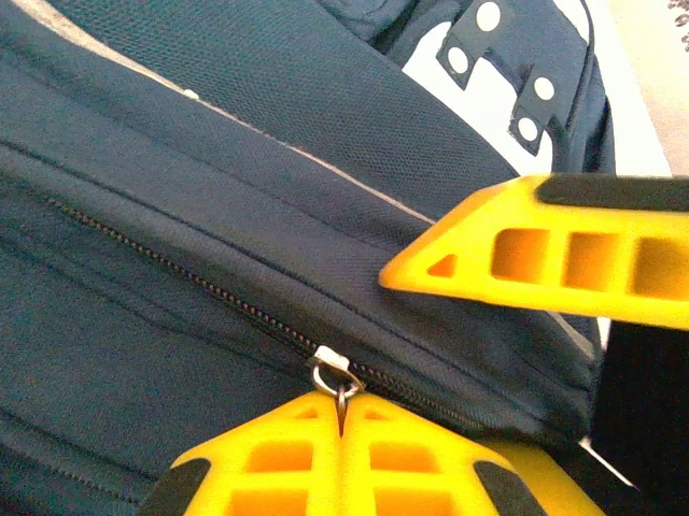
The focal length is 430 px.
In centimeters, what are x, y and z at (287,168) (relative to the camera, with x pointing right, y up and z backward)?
(-1.3, 2.4, -10.8)

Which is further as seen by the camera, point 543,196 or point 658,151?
point 658,151

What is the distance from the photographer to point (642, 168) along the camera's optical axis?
480mm

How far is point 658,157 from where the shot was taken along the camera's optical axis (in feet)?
1.67

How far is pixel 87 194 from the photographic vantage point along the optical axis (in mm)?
85

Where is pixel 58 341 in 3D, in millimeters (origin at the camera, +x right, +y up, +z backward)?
(-67, -19, -101)

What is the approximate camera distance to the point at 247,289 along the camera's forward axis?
0.09 metres

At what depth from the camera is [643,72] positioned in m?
0.57

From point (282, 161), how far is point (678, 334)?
0.11 metres

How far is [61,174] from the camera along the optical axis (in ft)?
0.28

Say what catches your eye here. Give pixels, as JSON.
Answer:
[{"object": "large navy fabric backpack", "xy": [215, 161]}]

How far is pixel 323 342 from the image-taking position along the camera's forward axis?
9.5 cm

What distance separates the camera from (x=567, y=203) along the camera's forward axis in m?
0.08

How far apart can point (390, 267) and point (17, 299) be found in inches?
3.39

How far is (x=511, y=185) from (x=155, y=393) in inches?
3.74

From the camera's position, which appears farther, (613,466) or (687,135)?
(687,135)
